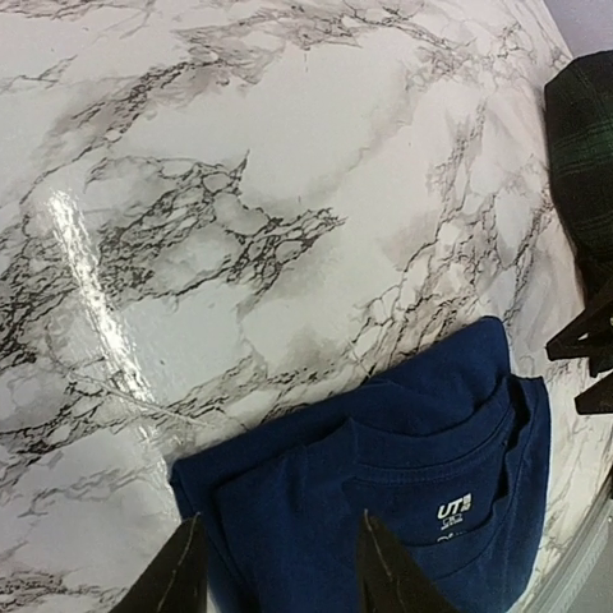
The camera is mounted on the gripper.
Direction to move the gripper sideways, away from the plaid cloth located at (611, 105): left.
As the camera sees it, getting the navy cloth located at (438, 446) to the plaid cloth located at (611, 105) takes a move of 9.0 inches right, 10.3 inches up and 3.3 inches forward.
